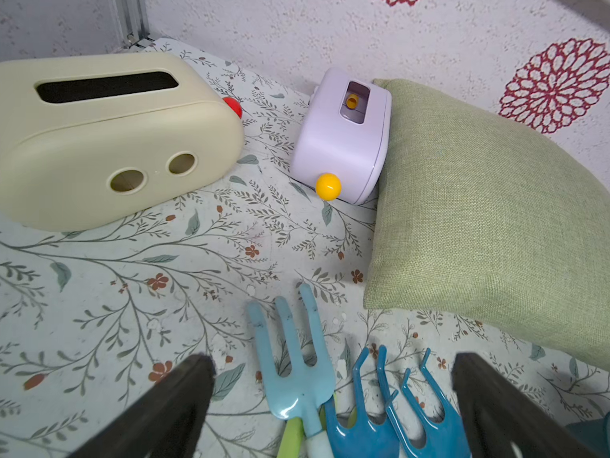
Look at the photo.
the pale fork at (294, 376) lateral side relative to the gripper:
left
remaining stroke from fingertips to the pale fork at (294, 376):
8.2 centimetres
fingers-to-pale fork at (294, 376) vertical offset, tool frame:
down 12.7 centimetres
